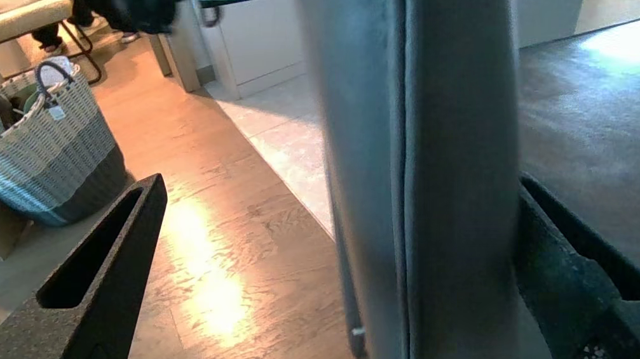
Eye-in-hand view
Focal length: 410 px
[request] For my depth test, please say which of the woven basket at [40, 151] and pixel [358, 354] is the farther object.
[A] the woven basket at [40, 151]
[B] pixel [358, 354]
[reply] A
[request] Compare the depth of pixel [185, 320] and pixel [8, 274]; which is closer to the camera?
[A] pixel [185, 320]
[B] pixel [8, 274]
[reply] A
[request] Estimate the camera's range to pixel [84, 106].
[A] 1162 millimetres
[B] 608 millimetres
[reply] A
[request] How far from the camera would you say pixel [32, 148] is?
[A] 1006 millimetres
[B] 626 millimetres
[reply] A
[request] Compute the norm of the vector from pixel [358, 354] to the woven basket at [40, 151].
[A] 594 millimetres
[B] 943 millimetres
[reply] B
